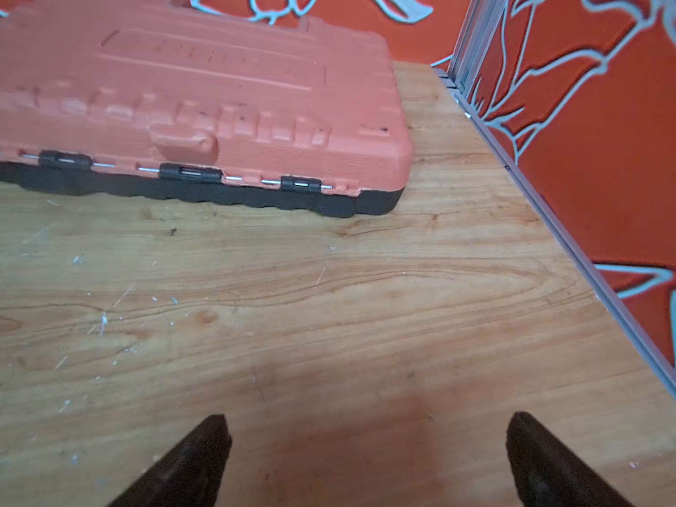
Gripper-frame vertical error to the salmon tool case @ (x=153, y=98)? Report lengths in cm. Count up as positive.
8.9

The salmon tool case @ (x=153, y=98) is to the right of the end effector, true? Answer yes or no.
no

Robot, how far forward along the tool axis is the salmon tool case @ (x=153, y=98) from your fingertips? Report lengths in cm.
12.7

